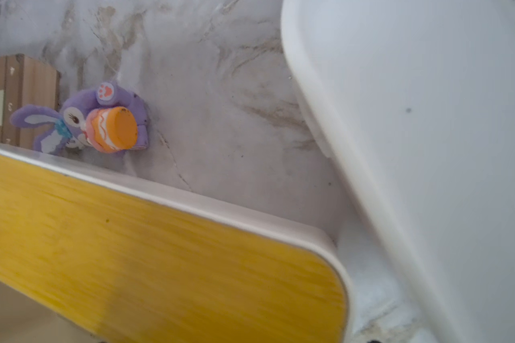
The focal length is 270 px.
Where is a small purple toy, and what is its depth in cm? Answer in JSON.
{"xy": [101, 120], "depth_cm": 16.0}
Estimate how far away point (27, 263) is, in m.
0.097
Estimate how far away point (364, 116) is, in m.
0.068
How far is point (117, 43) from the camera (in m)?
0.208
